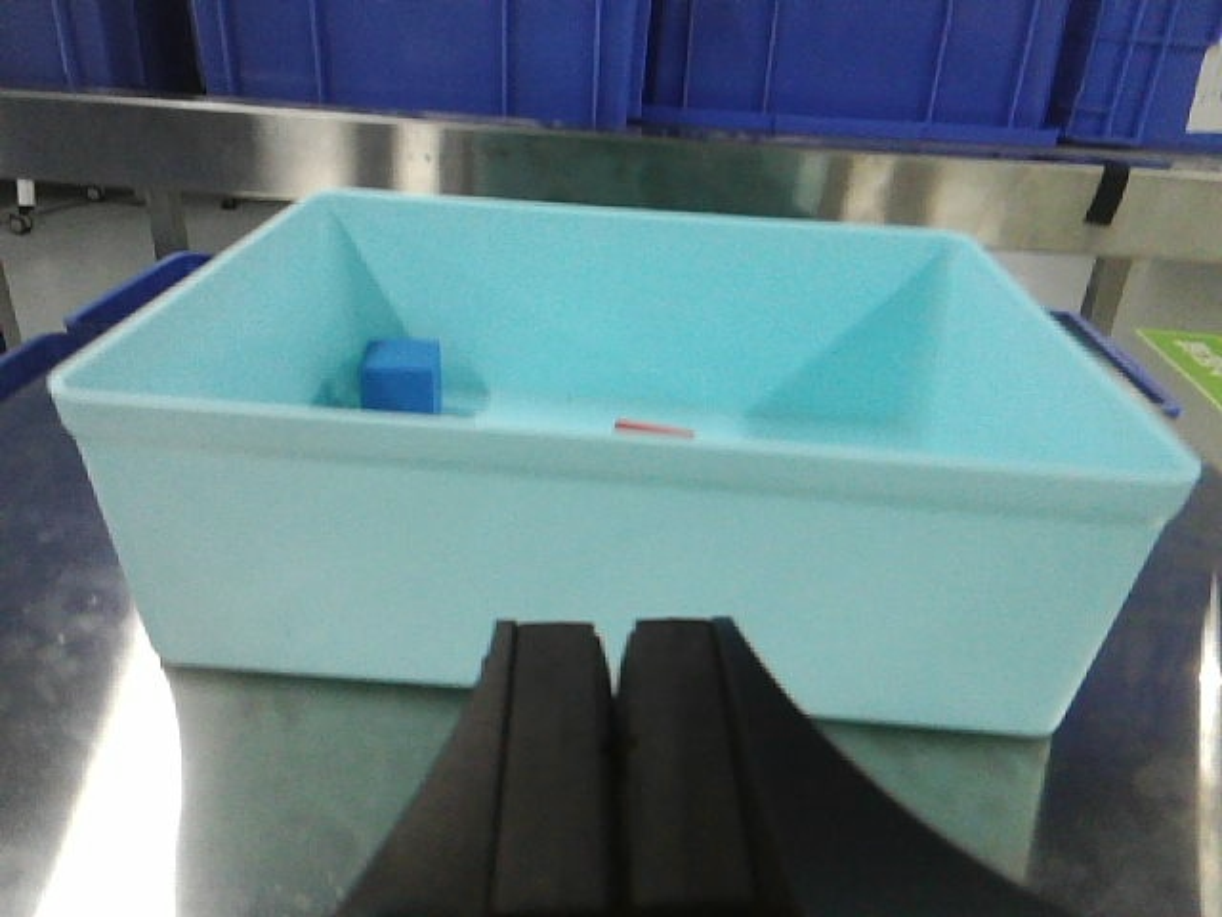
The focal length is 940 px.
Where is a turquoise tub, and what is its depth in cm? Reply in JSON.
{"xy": [571, 553], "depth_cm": 27.7}
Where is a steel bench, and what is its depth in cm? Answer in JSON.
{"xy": [113, 728], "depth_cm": 28.7}
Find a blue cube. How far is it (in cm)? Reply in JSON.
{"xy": [405, 375], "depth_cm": 44.1}
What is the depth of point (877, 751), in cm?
29.7
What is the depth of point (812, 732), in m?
0.090
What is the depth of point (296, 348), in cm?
43.8
